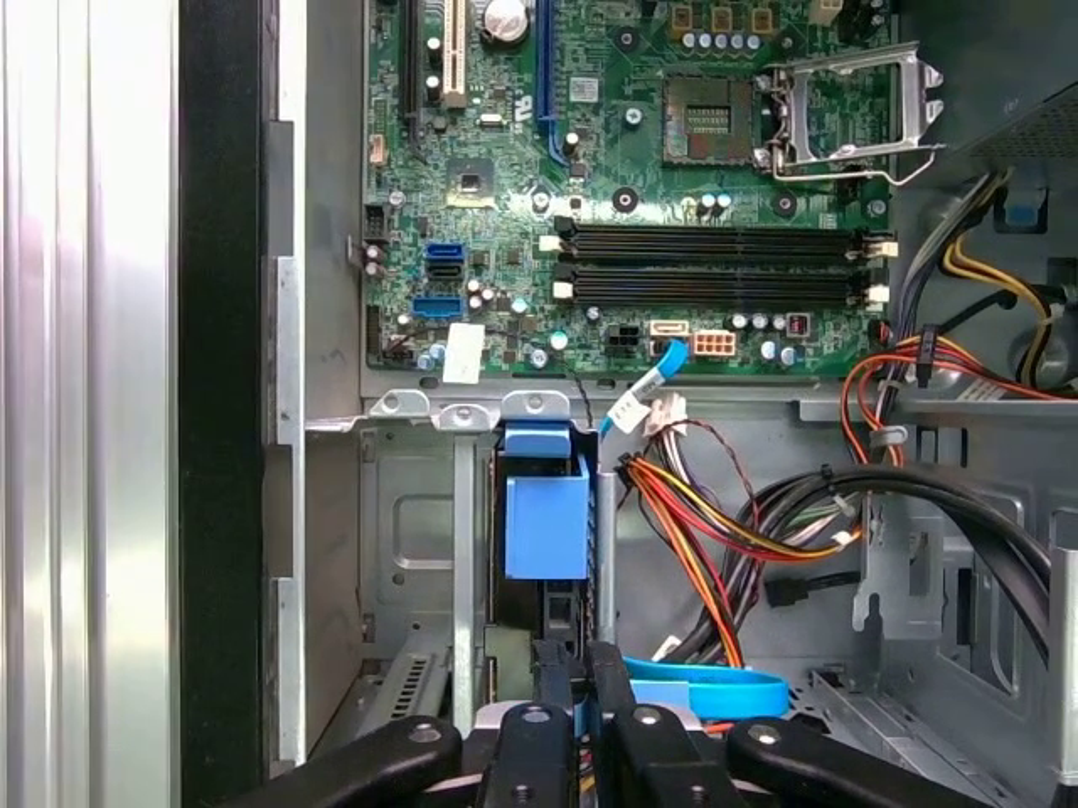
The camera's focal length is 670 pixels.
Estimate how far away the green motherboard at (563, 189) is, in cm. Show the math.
Actual size ≈ 24.1 cm
Edge pixels: (364, 189), (886, 189)
Apparent size = 886 − 364 = 522 px
Depth = focal length × actual size / apparent size = 670 × 24.1 / 522 = 30.9 cm
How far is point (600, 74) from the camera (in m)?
0.305
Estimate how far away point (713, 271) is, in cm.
30.2
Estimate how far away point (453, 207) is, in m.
0.304
